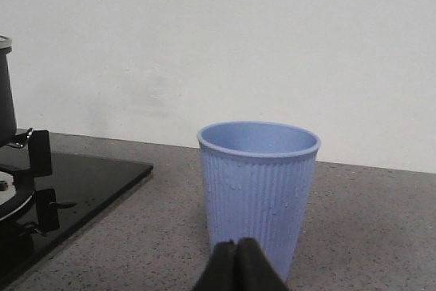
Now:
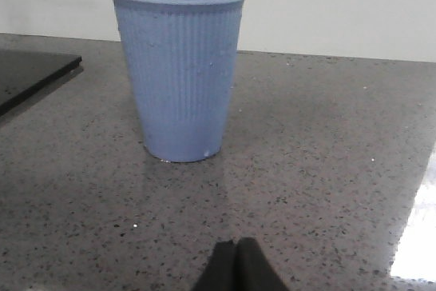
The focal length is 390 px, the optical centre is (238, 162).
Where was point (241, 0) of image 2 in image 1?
[317, 148]
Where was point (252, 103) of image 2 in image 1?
[316, 223]
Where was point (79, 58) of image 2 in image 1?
[151, 167]
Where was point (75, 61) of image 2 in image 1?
[147, 169]
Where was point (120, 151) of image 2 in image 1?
[189, 276]
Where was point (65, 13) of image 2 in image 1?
[140, 122]
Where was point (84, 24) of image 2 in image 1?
[156, 131]
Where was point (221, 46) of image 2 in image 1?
[297, 189]
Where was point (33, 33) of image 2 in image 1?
[110, 137]
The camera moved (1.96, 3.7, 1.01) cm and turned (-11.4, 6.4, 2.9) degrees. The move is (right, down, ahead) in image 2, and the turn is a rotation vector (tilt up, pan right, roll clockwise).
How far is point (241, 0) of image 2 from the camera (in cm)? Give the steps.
Same point in image 1: (317, 148)
Lens distortion: small
Without the rotation = (317, 148) rotated by (11.4, -6.4, -2.9) degrees = (271, 67)
Parallax in y = 67 - 0 = 67 px
Pixels from centre = 67 - 162 = -95 px
Depth = (focal length × move down - pixels from centre × move ahead) / parallax = (390 × 3.7 - (-95) × 1.01) / 67 = (1443 - (-95.95)) / 67 = 1538.95 / 67 = 23.0 cm
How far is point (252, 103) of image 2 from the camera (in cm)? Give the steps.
Same point in image 1: (316, 223)
Lens distortion: small
Without the rotation = (316, 223) rotated by (11.4, -6.4, -2.9) degrees = (272, 142)
Parallax in y = 142 - 103 = 39 px
Pixels from centre = 142 - 162 = -20 px
Depth = (focal length × move down - pixels from centre × move ahead) / parallax = (390 × 3.7 - (-20) × 1.01) / 39 = (1443 - (-20.2)) / 39 = 1463.2 / 39 = 37.5 cm
